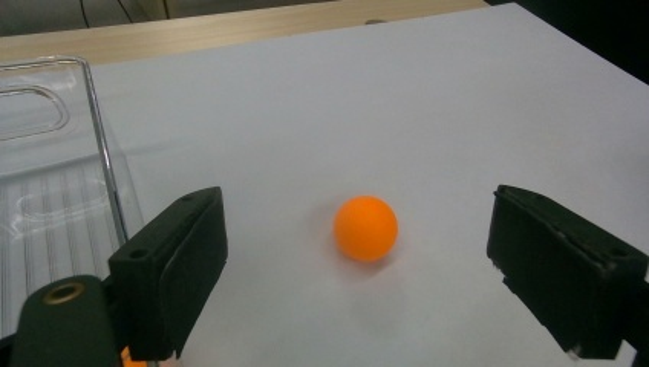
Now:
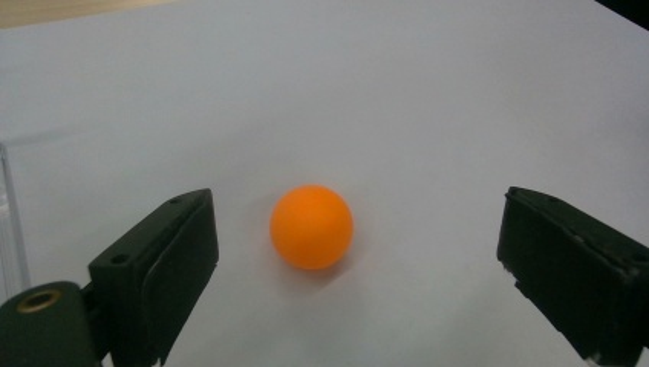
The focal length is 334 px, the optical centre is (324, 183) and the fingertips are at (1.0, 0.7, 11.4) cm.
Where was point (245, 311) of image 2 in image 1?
[312, 292]
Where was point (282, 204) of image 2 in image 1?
[342, 210]
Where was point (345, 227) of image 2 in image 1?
[391, 229]
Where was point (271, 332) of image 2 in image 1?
[332, 310]
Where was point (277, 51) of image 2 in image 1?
[326, 87]
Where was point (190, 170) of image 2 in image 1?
[266, 180]
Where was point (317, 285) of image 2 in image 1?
[367, 275]
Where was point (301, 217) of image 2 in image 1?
[360, 219]
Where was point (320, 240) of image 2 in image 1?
[374, 238]
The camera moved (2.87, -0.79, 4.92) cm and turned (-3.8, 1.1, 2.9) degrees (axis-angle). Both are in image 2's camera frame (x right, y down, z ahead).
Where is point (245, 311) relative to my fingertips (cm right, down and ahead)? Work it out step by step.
Match in image 1: (312, 292)
Lens distortion: small
Without the rotation = (312, 292) rotated by (3.8, -1.1, -2.9) degrees = (311, 269)
Shift in x = 311 - 245 = 66 px
Pixels from centre = 311 - 324 = -13 px
Depth = (focal length × move right - pixels from centre × move ahead) / shift = (334 × 2.87 - (-13) × 4.92) / 66 = (958.58 - (-63.96)) / 66 = 1022.54 / 66 = 15.5 cm
Right of the camera = (x - centre x) × depth / focal length = (245 - 324) × 15.5 / 334 = -3.7 cm
Down from the camera = (y - centre y) × depth / focal length = (311 - 183) × 15.5 / 334 = 5.9 cm
From the fingertips = (right, down, depth) - fingertips = (-3.7, 5.9, 15.5) - (1.0, 0.7, 11.4) = (-4.7, 5.2, 4.1) cm
Between the fingers? no
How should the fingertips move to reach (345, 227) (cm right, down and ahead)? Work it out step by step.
Match in image 1: (391, 229)
Lens distortion: small
Without the rotation = (391, 229) rotated by (3.8, -1.1, -2.9) degrees = (386, 203)
Shift in x = 386 - 345 = 41 px
Pixels from centre = 386 - 324 = 62 px
Depth = (focal length × move right - pixels from centre × move ahead) / shift = (334 × 2.87 - 62 × 4.92) / 41 = (958.58 - 305.04) / 41 = 653.54 / 41 = 15.9 cm
Right of the camera = (x - centre x) × depth / focal length = (345 - 324) × 15.9 / 334 = 1.0 cm
Down from the camera = (y - centre y) × depth / focal length = (227 - 183) × 15.9 / 334 = 2.1 cm
From the fingertips = (right, down, depth) - fingertips = (1.0, 2.1, 15.9) - (1.0, 0.7, 11.4) = (0.0, 1.4, 4.5) cm
Between the fingers? no
